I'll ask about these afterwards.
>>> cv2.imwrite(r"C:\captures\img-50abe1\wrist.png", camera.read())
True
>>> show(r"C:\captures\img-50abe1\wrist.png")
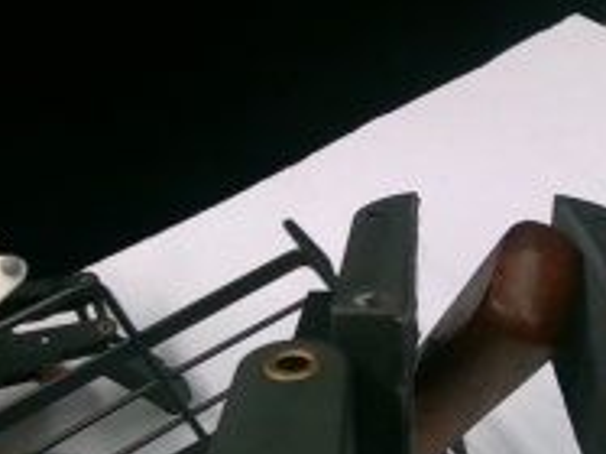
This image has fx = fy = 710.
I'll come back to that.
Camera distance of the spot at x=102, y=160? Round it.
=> ~1.03 m
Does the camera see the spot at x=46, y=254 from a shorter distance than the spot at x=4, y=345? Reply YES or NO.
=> NO
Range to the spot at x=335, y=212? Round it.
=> ~0.40 m
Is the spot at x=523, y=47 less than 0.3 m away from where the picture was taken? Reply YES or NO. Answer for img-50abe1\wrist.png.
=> NO
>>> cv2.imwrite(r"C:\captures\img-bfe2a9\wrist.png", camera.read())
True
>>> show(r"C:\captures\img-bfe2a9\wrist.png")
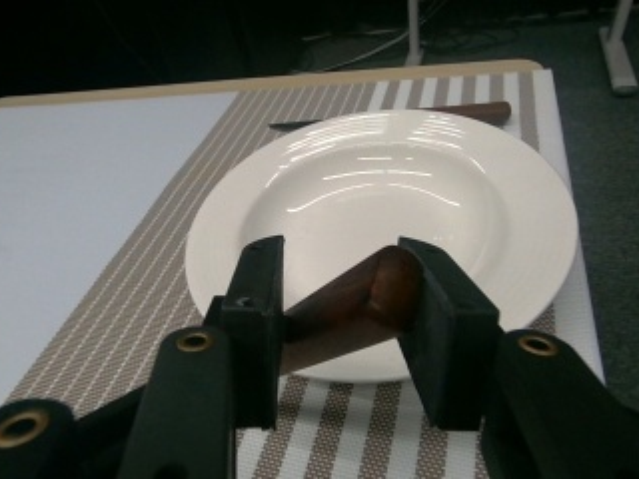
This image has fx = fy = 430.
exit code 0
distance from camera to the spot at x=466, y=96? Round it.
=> ~0.38 m
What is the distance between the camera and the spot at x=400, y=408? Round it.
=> ~0.20 m
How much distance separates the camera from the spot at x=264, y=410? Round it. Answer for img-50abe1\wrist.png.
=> ~0.07 m
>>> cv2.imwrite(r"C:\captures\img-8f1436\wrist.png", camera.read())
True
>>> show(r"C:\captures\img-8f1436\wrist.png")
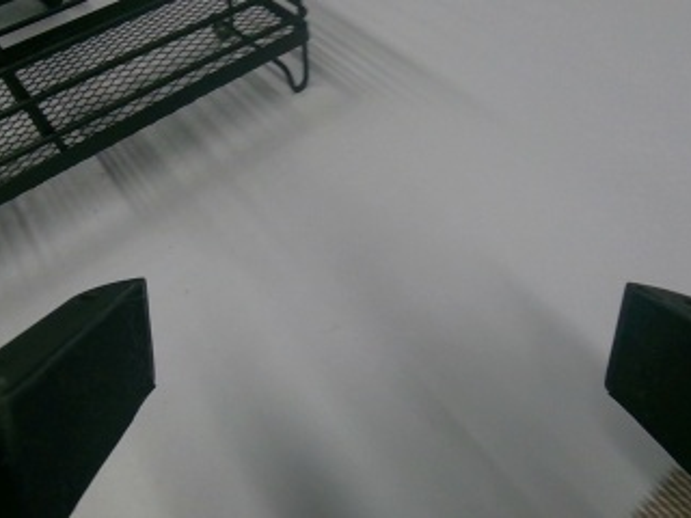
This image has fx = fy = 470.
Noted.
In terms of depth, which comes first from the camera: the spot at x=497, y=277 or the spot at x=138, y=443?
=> The spot at x=138, y=443
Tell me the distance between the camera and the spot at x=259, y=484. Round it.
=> ~0.13 m
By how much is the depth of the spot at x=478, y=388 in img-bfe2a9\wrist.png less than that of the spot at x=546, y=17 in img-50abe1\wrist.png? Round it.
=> 1.15 m
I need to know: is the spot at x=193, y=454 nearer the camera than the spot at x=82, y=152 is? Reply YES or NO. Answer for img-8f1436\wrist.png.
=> YES
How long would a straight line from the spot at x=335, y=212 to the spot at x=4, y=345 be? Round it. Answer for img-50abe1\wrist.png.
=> ~0.18 m
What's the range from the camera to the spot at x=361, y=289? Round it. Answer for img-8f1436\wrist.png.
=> ~0.16 m
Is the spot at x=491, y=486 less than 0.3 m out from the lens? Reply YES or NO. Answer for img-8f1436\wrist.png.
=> YES
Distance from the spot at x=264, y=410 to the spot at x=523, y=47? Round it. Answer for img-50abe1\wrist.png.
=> ~0.45 m
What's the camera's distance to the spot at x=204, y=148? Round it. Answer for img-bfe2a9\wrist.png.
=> ~0.40 m
